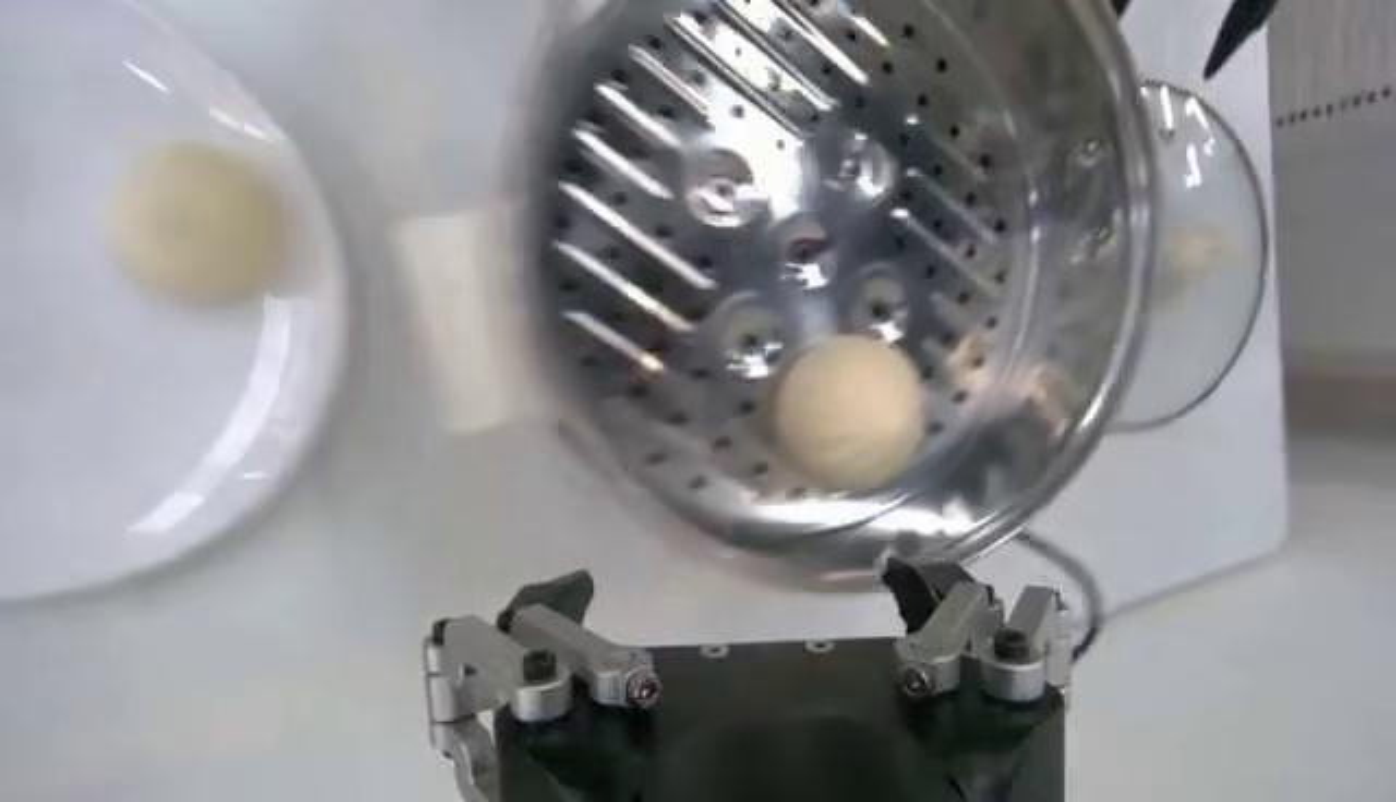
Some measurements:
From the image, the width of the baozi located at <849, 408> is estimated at 3.1 inches.
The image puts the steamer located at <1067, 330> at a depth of 14.8 inches.
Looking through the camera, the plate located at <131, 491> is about 15.7 inches away.
